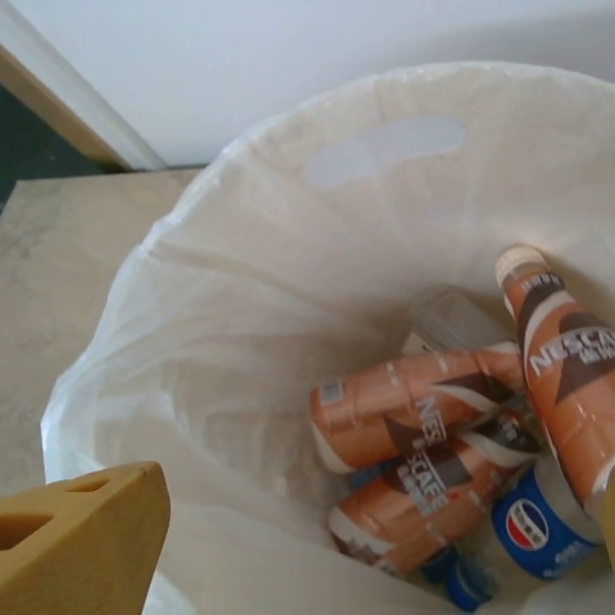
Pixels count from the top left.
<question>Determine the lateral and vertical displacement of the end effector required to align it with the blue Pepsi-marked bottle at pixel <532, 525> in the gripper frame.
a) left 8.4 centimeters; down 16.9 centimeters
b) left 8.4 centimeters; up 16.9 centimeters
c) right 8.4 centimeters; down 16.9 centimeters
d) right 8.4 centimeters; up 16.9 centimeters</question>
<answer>c</answer>
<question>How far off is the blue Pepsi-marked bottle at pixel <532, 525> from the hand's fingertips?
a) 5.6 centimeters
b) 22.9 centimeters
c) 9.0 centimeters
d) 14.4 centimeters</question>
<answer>b</answer>
